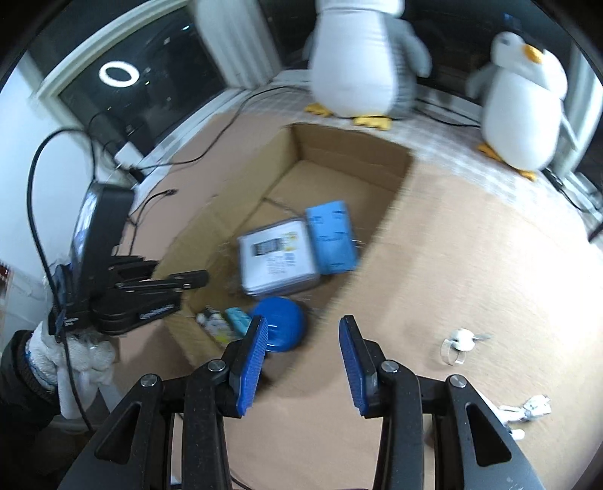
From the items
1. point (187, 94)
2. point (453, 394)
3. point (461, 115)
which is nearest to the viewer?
point (453, 394)

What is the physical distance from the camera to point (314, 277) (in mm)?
201

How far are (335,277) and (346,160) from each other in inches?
5.58

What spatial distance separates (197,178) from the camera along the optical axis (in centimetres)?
36.4

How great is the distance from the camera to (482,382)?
143mm

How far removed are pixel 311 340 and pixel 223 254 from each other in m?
0.146

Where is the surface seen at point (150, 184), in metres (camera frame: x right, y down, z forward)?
(-0.317, -0.162, 0.392)

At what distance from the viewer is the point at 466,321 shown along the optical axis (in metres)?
0.172

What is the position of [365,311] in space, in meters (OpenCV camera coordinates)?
(0.057, 0.045, 0.204)

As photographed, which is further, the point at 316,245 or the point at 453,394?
the point at 316,245

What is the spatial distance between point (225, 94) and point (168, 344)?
0.606 metres

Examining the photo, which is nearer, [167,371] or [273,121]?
[167,371]

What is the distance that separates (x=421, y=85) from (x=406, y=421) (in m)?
0.496

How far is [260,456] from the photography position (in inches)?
6.49

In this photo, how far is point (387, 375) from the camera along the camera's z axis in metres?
0.070

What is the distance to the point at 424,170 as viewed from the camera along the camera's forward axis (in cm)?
25.1

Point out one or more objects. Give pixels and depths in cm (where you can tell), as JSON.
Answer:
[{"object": "clip", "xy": [237, 318], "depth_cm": 20.7}, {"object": "key ring", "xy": [459, 339]}, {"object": "lid", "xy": [280, 324], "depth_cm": 19.7}]

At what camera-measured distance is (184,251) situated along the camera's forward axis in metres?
0.231
